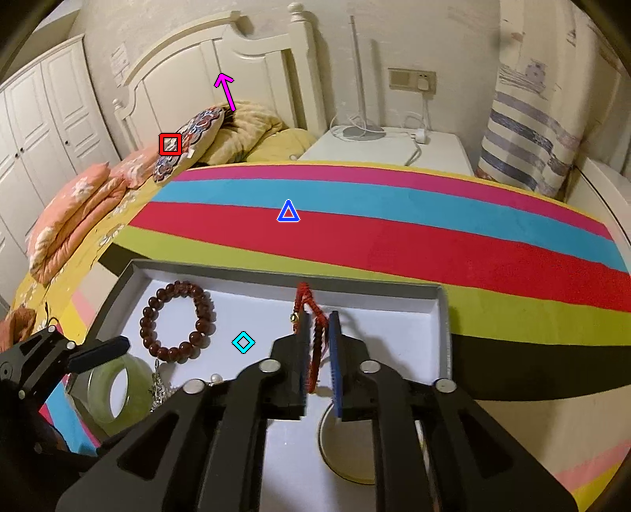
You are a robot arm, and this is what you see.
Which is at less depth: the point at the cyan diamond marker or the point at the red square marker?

point at the cyan diamond marker

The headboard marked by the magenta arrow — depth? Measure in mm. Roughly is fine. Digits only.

804

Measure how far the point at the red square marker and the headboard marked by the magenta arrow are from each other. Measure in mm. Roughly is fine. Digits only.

404

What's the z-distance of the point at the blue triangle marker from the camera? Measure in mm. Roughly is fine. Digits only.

268

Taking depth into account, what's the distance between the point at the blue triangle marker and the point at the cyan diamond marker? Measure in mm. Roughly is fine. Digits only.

158

